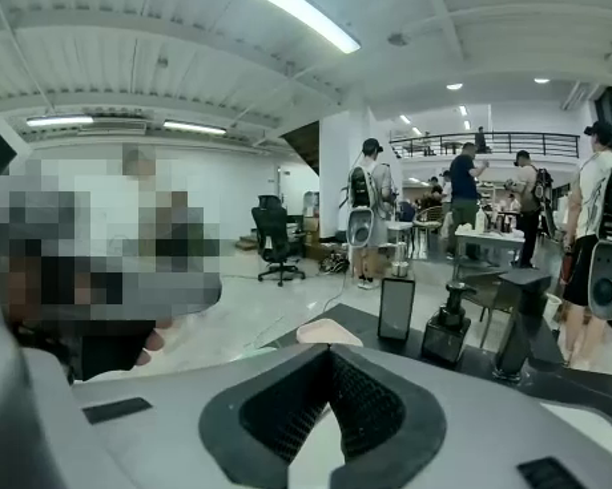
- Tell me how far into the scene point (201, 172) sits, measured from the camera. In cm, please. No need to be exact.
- 455 cm
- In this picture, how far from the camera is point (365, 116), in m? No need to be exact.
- 2.61 m
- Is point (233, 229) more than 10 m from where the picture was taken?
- No
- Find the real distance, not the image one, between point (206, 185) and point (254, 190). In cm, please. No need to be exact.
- 133 cm
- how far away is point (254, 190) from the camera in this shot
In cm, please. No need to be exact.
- 555 cm
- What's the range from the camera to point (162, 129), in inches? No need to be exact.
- 146 in
